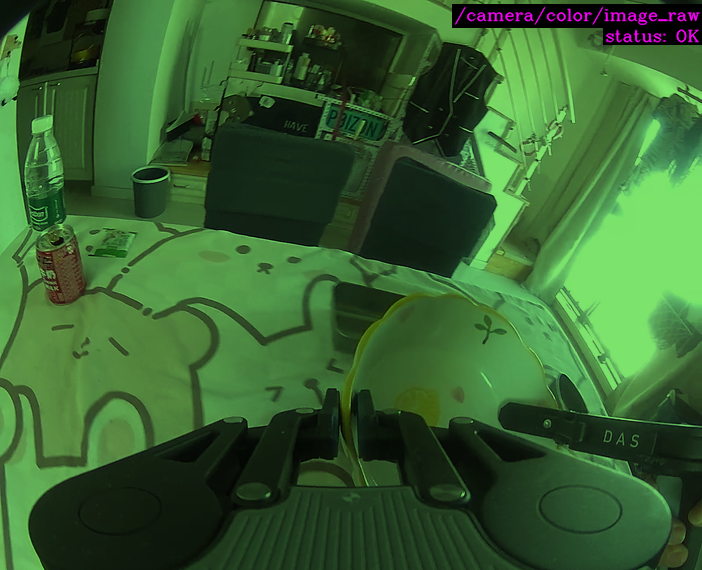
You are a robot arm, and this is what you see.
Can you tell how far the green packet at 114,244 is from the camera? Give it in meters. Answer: 0.42 m.
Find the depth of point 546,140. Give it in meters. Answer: 1.73 m.
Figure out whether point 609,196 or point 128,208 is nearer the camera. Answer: Point 128,208.
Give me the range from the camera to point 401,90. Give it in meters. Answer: 1.59 m.
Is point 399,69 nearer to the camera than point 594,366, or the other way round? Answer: Point 399,69.
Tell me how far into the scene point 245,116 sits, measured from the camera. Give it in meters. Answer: 1.61 m.
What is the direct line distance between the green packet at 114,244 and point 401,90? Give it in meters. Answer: 1.85 m.
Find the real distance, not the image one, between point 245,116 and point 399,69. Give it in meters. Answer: 1.05 m.
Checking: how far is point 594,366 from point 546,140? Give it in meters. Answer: 1.80 m.
